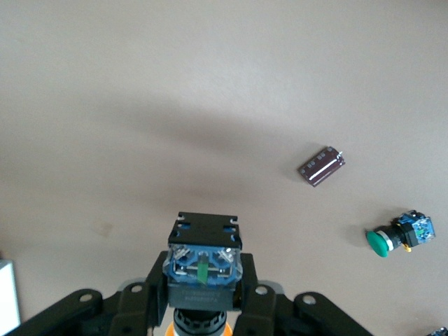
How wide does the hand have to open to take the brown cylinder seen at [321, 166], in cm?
About 3.2 cm
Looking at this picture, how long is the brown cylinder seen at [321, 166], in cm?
About 5.4 cm
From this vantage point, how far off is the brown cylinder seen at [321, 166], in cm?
About 34.3 cm
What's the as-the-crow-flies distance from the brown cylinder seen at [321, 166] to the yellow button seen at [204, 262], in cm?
About 25.7 cm
